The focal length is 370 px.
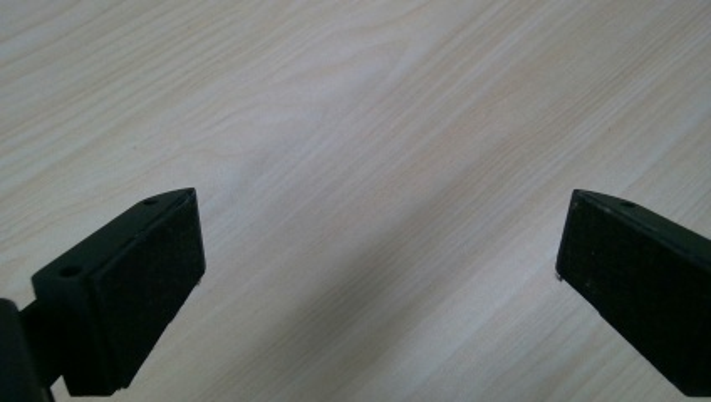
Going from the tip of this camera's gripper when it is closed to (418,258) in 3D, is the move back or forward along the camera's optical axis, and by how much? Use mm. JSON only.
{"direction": "forward", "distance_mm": 58}

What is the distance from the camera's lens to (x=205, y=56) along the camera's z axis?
7.51 inches

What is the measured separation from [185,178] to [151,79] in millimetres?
58

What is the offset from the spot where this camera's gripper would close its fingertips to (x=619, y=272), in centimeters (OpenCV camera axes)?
(4.6, 1.3, -3.6)

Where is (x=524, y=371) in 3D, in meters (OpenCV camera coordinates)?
(0.074, 0.075, 0.159)

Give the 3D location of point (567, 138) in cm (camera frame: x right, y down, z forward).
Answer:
(10.9, -3.3, 18.6)

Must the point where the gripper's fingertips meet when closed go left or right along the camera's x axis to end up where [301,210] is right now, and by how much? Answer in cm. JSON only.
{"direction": "left", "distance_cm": 3.6}

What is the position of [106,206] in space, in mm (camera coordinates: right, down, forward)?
(-117, 3, 170)

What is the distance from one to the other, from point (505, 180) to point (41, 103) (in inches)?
9.27

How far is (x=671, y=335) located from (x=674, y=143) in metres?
0.172

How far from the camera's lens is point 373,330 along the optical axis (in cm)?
16.1

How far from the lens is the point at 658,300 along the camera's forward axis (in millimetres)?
68

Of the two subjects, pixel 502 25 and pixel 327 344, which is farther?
pixel 502 25

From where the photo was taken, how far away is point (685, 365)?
0.064 metres

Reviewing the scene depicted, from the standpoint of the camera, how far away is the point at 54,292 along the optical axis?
0.057 m

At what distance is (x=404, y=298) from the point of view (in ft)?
0.541

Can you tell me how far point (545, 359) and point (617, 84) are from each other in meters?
0.149

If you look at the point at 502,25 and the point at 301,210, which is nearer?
the point at 301,210

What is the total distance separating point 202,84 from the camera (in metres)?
0.187

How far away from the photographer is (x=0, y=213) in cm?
16.8

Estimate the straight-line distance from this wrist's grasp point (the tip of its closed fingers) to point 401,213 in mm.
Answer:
64

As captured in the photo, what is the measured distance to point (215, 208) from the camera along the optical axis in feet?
0.563

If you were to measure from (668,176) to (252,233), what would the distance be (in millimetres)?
209

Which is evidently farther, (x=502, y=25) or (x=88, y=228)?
(x=502, y=25)

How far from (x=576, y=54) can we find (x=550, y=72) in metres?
0.020
